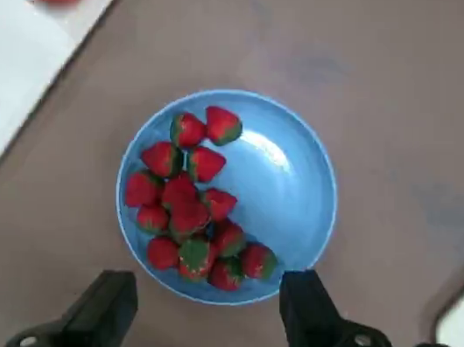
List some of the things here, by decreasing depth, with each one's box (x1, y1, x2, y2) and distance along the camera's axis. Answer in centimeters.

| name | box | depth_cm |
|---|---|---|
| blue plate | [116, 90, 337, 305] | 32.0 |
| red strawberry | [208, 258, 244, 291] | 30.9 |
| red strawberry | [240, 243, 278, 279] | 30.5 |
| red strawberry | [147, 236, 179, 270] | 30.5 |
| red strawberry | [137, 205, 169, 234] | 30.3 |
| red strawberry | [213, 219, 246, 257] | 30.2 |
| red strawberry | [161, 171, 197, 210] | 30.1 |
| red strawberry | [201, 188, 237, 221] | 29.8 |
| red strawberry | [125, 170, 164, 207] | 29.7 |
| red strawberry | [141, 142, 183, 177] | 29.4 |
| red strawberry | [186, 146, 226, 182] | 29.3 |
| red strawberry | [206, 106, 243, 146] | 28.9 |
| red strawberry | [170, 113, 206, 148] | 28.7 |
| red strawberry | [179, 238, 216, 281] | 28.4 |
| red strawberry | [169, 199, 210, 241] | 27.9 |

